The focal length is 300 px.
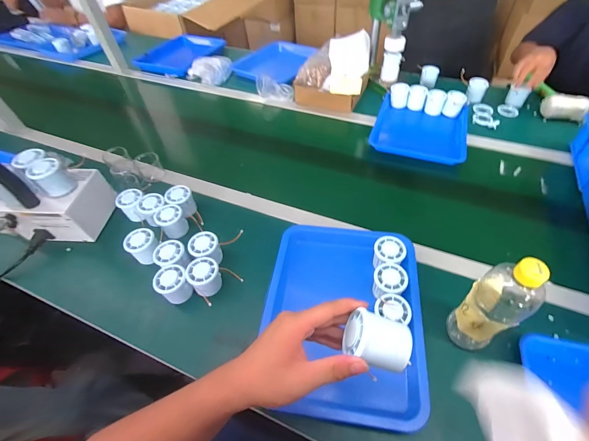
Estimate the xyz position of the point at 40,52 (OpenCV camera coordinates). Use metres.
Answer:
(-1.172, -0.783, 1.423)

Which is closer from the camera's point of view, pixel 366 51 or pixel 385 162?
pixel 366 51

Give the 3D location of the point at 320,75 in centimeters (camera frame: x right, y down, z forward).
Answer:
(8.8, -47.8, 96.5)

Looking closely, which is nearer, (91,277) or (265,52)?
(91,277)

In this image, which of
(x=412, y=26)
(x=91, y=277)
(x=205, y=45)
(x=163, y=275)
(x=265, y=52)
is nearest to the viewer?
(x=163, y=275)

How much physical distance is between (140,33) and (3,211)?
1.407 m

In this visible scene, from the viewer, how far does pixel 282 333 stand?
309 millimetres

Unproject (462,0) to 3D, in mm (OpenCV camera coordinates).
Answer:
(601, -788, 1022)

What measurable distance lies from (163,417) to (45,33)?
2.020m

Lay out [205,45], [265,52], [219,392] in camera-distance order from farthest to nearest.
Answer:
[205,45], [265,52], [219,392]

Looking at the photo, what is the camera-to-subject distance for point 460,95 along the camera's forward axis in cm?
86.9

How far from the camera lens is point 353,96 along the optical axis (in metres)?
0.914

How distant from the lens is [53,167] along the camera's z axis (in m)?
0.596

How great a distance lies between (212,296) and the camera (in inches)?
22.85

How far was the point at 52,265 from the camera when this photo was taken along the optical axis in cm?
65.8

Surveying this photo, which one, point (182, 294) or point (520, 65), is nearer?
point (182, 294)

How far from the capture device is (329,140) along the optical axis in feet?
3.834

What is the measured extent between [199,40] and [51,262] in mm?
1261

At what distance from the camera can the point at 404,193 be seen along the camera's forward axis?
1.239 m

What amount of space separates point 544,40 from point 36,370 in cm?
208.1

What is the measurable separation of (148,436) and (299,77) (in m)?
0.963

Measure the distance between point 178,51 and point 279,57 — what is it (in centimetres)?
47.0

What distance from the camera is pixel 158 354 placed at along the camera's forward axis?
0.558 metres
